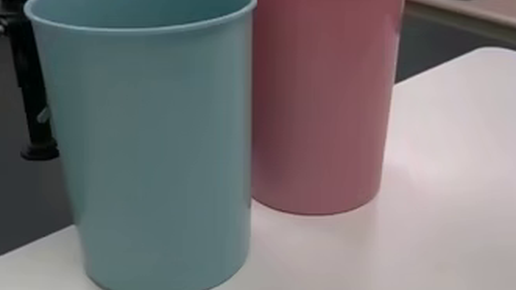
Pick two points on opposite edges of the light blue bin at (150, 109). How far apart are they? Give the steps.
Real size ≈ 14.2 cm
Edge pixels: (58, 137), (250, 137)
Size in pixels = 250 − 58 = 192 px
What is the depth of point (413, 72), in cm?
337.6
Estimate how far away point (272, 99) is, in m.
0.548
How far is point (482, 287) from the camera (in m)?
0.511
